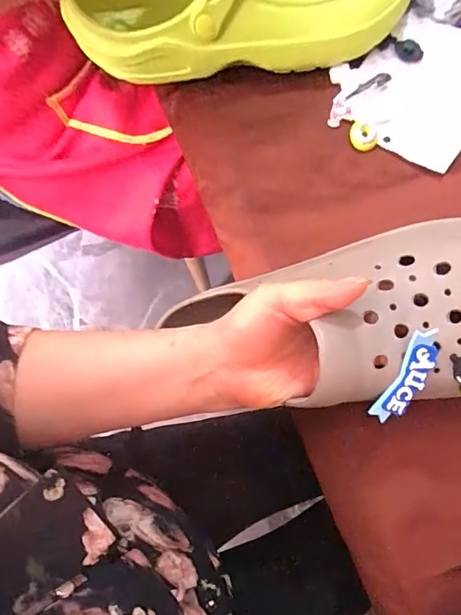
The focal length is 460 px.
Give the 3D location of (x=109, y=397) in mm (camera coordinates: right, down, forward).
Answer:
(-76, 64, 316)

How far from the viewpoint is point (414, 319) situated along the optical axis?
0.26m

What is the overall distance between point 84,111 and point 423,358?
44.5 cm

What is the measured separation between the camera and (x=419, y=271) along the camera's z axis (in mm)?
275

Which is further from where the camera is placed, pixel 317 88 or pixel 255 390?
pixel 317 88

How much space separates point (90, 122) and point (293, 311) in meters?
0.39

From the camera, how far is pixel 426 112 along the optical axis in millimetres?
430

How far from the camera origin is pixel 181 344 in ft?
1.00

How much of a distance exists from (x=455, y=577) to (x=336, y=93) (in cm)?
41.8

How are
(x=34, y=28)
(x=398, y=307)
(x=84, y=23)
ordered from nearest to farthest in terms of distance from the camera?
(x=398, y=307), (x=84, y=23), (x=34, y=28)

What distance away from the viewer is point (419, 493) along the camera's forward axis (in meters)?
0.30

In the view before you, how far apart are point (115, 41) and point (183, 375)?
283mm

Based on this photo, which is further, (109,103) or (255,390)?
(109,103)

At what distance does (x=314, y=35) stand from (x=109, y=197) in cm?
27.0

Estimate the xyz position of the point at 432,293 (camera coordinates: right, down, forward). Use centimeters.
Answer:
(12.2, -0.7, 26.6)

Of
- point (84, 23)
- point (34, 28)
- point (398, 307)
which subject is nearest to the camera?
point (398, 307)

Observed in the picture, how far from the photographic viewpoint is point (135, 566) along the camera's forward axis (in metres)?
0.24

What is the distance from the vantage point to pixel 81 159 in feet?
1.82

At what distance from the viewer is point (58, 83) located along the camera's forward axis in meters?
0.54

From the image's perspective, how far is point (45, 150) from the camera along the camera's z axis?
1.846ft

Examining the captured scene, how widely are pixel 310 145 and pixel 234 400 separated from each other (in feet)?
0.83

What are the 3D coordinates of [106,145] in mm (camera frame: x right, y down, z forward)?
(-114, -149, 556)

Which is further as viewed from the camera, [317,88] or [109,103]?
[109,103]
